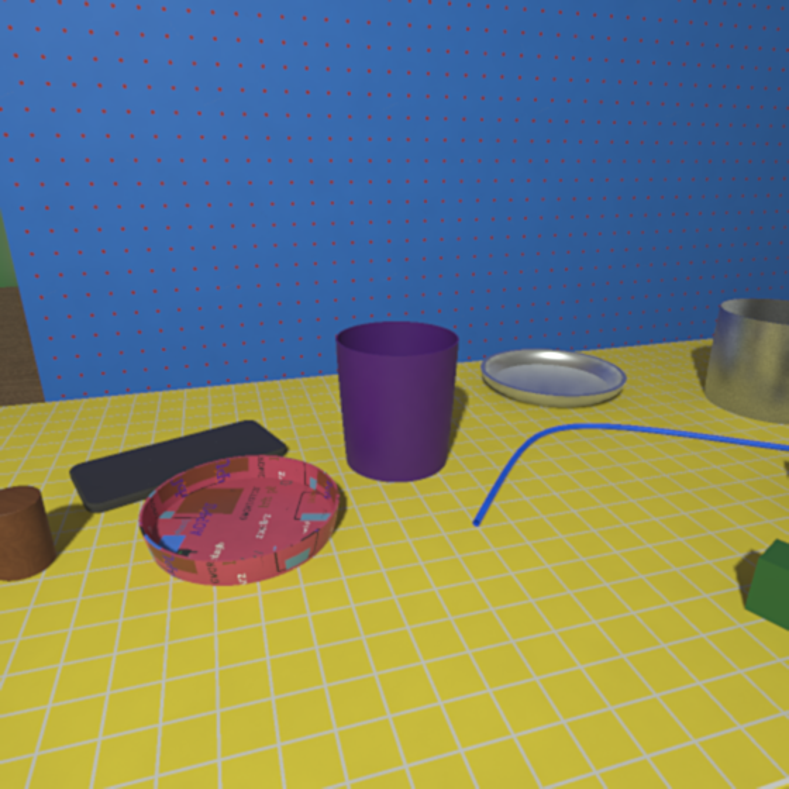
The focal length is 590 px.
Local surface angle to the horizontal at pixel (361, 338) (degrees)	88 degrees
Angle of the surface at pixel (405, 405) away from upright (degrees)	3 degrees
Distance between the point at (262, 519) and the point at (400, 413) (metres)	0.125 m
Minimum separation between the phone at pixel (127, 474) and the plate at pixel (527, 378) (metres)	0.234 m
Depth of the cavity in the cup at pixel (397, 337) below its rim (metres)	0.105 m
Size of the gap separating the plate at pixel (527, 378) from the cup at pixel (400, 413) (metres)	0.118 m
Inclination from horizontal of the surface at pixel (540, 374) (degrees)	0 degrees
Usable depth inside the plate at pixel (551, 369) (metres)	0.015 m
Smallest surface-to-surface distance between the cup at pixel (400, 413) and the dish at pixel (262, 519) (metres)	0.037 m
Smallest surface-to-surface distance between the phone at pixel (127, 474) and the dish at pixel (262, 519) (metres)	0.011 m
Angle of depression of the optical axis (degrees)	22 degrees
